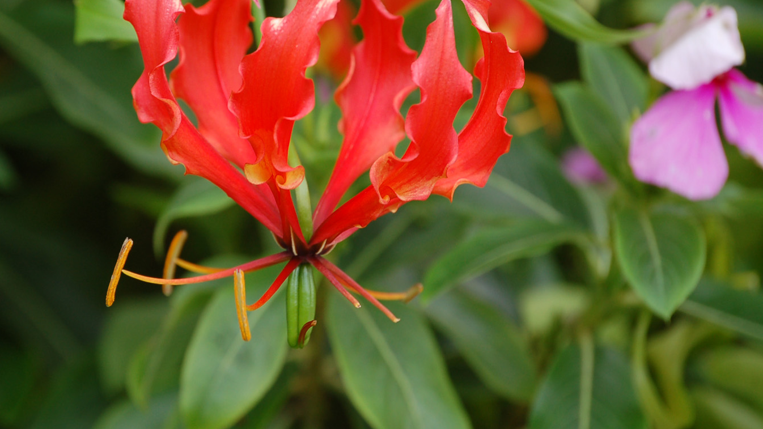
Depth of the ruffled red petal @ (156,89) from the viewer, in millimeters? 193
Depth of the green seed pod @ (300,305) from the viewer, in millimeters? 211
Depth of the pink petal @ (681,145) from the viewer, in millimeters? 255
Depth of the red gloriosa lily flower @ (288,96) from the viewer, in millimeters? 195
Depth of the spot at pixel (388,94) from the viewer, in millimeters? 207
